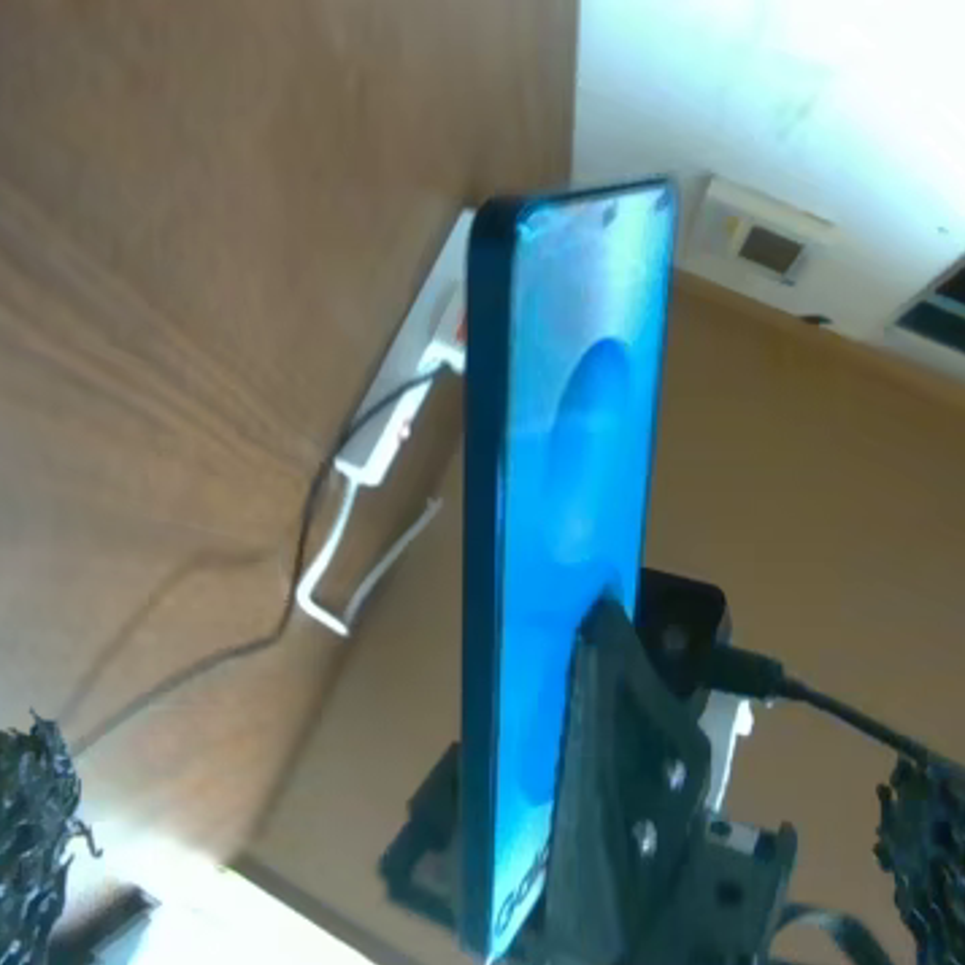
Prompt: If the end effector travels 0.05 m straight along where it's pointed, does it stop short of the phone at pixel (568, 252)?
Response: Yes.

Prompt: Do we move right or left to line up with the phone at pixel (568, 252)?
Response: Hmm, right.

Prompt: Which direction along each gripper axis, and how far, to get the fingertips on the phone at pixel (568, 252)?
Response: The gripper should go 0.012 m right, 0.044 m up and 0.073 m forward.

